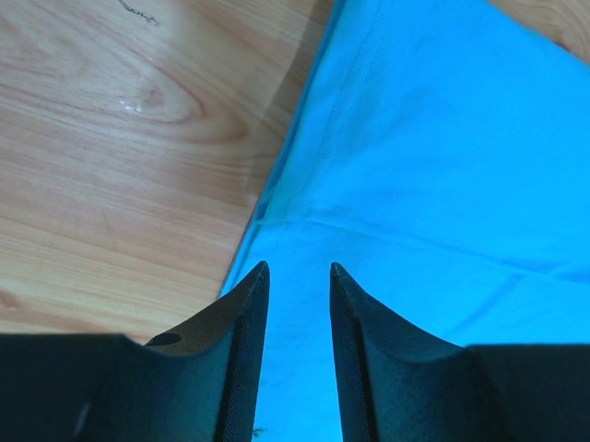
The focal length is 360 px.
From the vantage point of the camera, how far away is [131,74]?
0.13 metres

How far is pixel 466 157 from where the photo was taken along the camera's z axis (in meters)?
0.17

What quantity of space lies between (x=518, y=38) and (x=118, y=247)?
0.631 ft

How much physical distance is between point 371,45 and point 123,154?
0.10 metres

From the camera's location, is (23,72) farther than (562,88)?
No

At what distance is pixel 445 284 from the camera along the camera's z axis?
219 mm

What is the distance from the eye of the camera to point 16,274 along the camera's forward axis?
15.5 cm

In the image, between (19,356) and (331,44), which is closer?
(19,356)

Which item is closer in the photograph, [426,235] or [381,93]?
[381,93]

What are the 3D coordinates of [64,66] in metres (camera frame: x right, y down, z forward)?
(-0.080, -0.053, 0.120)

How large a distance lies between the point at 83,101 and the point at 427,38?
0.13 m

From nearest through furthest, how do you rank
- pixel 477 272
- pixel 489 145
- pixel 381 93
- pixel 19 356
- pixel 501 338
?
pixel 19 356 < pixel 381 93 < pixel 489 145 < pixel 477 272 < pixel 501 338

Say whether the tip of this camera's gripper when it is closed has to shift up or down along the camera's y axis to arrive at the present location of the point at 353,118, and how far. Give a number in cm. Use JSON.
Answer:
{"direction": "up", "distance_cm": 6.4}

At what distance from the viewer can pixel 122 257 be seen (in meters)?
0.16

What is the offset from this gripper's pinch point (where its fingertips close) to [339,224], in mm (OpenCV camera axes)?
(20, -20, 28)

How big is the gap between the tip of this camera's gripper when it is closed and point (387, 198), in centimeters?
6.0

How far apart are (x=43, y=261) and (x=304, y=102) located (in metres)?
0.13

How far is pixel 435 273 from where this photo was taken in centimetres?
21.2

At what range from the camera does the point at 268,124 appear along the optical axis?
0.479ft

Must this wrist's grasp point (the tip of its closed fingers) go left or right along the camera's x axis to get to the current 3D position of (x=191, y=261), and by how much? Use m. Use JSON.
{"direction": "left", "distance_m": 0.051}

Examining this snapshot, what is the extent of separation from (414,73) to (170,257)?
5.27 inches

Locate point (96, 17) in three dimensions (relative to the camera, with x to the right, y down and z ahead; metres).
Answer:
(-0.066, -0.067, 0.115)

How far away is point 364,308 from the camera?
9.7 cm

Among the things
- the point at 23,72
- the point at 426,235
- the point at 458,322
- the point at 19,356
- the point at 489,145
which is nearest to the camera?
the point at 19,356

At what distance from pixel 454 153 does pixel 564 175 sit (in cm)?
7.5

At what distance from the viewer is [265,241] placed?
0.568ft

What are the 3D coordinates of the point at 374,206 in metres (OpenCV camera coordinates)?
(0.036, -0.008, 0.176)
